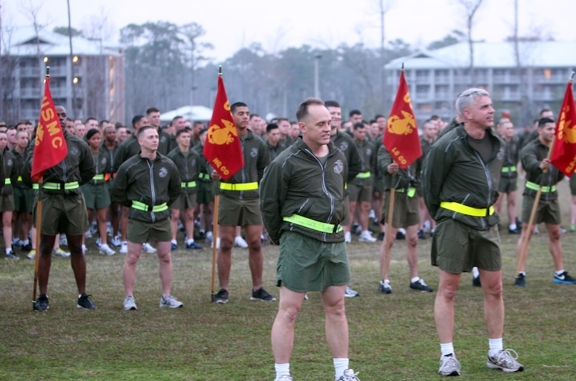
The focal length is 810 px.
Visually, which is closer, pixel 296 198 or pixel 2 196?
pixel 296 198

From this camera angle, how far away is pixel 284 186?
19.5 feet

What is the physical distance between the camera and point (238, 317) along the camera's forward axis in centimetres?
902

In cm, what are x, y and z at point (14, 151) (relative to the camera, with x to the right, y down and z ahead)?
(-491, -70, 1482)

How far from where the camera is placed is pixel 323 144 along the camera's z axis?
6004mm

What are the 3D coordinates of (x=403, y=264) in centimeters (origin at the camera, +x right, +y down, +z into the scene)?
(189, 120, 1313)

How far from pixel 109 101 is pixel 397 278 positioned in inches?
1620

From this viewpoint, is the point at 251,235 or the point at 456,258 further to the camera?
the point at 251,235

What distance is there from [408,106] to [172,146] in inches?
321

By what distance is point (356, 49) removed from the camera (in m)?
79.4

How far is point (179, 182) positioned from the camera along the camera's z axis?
973 cm

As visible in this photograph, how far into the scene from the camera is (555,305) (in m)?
9.34

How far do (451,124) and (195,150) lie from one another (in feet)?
29.4

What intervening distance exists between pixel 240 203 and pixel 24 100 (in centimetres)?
2983

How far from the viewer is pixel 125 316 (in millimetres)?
9109

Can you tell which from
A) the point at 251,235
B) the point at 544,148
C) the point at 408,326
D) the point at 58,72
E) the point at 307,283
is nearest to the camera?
the point at 307,283

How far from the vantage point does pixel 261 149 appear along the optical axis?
1028 cm

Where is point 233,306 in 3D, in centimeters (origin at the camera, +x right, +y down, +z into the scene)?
(-65, 139, 973)

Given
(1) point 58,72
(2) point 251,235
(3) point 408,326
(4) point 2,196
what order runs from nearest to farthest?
(3) point 408,326
(2) point 251,235
(4) point 2,196
(1) point 58,72

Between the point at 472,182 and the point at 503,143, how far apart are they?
0.47 metres

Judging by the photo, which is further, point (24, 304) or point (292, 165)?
point (24, 304)

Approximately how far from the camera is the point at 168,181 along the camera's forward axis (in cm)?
964

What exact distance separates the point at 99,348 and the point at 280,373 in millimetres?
2427
